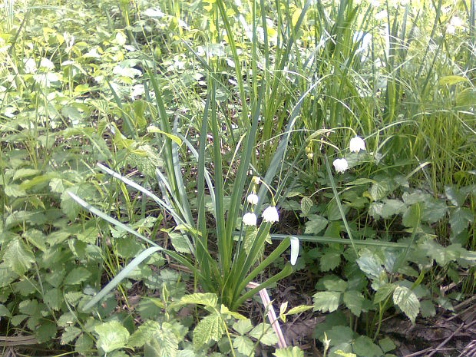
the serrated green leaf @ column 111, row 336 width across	4.4 cm
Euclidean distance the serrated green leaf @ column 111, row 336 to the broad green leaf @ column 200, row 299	14.8 cm
